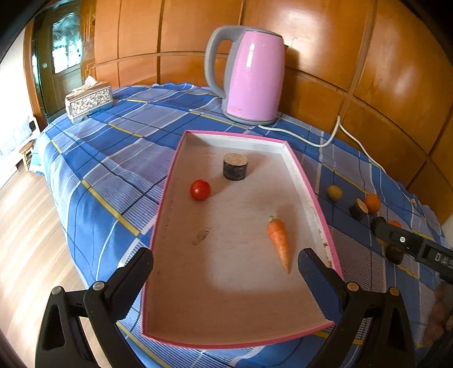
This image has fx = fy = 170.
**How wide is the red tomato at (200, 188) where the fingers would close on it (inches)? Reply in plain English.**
The red tomato at (200, 188) is roughly 1.0 in across.

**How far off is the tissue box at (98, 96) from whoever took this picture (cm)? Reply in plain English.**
Along the camera's viewing axis, the tissue box at (98, 96) is 37.5 cm out.

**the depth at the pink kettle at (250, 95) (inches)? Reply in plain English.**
Seen from the camera, the pink kettle at (250, 95) lies at a depth of 13.0 in.

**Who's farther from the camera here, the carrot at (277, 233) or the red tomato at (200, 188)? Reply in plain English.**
Given the carrot at (277, 233) and the red tomato at (200, 188), the farther one from the lens is the red tomato.

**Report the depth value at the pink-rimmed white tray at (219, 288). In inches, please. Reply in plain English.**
Along the camera's viewing axis, the pink-rimmed white tray at (219, 288) is 5.8 in out.

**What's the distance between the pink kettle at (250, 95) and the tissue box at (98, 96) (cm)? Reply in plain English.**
The real-world distance between the pink kettle at (250, 95) and the tissue box at (98, 96) is approximately 47.4 cm.

